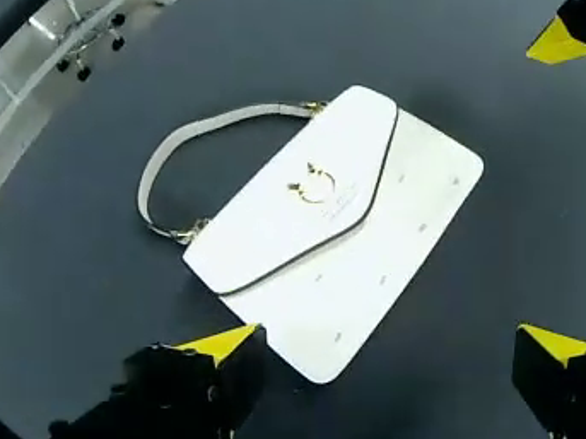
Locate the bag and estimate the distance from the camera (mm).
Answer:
[330, 221], 233 mm

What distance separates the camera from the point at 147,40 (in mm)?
394

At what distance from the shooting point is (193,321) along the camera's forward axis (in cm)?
27.8

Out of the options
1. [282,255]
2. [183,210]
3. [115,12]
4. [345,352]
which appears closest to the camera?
[345,352]

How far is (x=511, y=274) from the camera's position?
0.887ft

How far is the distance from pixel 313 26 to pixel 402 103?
0.489 ft

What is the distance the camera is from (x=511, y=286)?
0.267m

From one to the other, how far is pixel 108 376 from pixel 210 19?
1.316 feet

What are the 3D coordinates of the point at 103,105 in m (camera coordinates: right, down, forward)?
(-0.226, -0.123, 0.362)

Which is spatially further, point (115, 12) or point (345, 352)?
point (115, 12)

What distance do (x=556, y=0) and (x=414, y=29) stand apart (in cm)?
32.7

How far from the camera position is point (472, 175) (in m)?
0.241

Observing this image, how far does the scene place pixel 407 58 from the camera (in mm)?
357

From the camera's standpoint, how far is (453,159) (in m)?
0.246

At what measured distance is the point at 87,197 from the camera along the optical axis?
0.323m

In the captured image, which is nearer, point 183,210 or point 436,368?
point 436,368

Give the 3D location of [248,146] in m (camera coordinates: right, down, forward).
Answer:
(-0.042, -0.066, 0.328)

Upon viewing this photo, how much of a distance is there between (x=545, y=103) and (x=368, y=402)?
0.376 metres
